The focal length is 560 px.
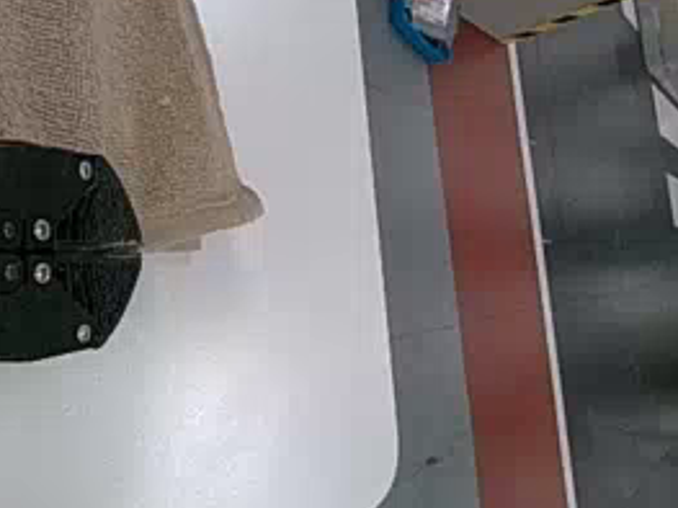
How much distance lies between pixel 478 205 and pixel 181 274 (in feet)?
7.23

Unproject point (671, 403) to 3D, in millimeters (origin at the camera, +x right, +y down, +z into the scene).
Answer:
(2758, 1241, 4681)

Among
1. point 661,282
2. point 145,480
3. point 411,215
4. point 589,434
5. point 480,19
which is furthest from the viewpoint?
point 661,282

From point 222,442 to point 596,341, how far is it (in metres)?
3.48

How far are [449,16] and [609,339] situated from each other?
245.2 cm

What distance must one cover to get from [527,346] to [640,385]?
6.546 ft

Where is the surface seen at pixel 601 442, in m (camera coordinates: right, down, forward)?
(1.485, 1.064, 3.187)

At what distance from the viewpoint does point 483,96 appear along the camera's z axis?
255.8 cm

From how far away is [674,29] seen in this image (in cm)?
563.7

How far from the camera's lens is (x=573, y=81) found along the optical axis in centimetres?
373.3

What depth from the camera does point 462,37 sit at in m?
2.46

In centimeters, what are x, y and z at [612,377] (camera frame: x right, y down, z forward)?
(169.1, 76.7, 349.3)

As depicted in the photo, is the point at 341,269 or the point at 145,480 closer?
the point at 145,480

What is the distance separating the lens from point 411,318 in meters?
1.86

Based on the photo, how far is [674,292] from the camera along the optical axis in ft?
17.54

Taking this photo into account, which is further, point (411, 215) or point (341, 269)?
point (411, 215)

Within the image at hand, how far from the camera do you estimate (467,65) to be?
246.8 cm

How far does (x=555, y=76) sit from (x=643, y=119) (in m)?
2.47

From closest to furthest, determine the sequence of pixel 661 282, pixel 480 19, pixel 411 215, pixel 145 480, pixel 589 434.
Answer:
pixel 145 480, pixel 411 215, pixel 480 19, pixel 589 434, pixel 661 282

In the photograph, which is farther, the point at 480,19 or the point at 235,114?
the point at 480,19

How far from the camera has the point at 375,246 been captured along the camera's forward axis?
15.35 inches

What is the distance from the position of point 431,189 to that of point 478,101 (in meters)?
0.67

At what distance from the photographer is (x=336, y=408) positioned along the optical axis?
339 millimetres
